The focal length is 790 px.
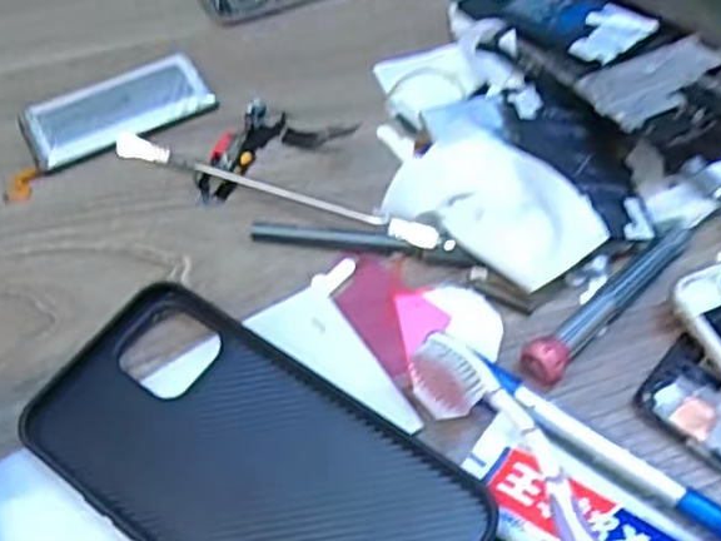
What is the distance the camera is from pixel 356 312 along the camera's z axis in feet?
1.056

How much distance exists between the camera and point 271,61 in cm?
41.1

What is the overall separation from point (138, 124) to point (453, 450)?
0.214 meters

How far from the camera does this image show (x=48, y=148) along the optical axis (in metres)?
0.371

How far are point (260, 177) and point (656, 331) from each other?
184 millimetres

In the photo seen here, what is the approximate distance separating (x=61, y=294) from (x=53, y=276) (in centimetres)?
1.1

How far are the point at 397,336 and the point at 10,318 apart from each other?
0.517ft

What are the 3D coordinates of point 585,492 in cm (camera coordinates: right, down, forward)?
(7.5, 7.4, 26.3)

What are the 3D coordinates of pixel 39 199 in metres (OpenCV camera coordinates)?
(-0.145, -0.032, 0.361)

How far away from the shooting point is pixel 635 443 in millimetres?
294

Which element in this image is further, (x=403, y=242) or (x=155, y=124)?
(x=155, y=124)

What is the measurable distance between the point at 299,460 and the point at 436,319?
3.13 inches

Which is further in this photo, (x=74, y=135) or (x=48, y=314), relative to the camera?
(x=74, y=135)

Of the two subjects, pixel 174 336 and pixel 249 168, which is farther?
pixel 249 168

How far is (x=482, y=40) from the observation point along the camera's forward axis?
397 mm

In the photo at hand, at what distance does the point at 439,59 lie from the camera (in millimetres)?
399

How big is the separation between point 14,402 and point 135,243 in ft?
0.275

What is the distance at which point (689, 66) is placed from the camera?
13.84 inches

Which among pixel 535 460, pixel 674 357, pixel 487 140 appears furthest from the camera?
pixel 487 140

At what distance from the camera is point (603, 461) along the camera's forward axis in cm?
28.2

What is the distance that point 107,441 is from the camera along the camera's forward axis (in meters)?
0.289

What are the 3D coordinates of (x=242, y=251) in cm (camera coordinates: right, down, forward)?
(-5.1, -0.8, 34.5)

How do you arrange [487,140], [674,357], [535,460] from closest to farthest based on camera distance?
[535,460], [674,357], [487,140]
